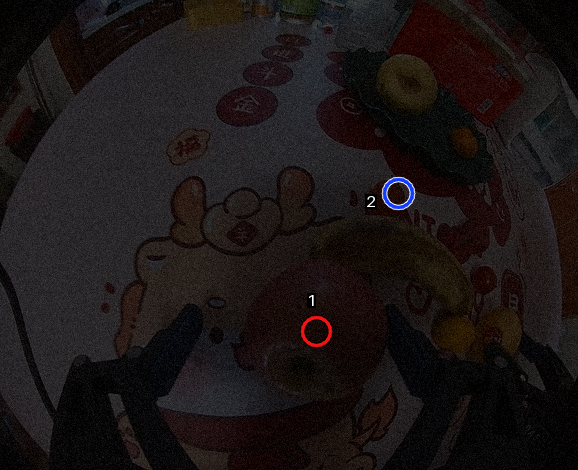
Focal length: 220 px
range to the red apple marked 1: 7.2 centimeters
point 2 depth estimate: 13.7 centimeters
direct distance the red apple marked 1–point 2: 11.3 centimeters
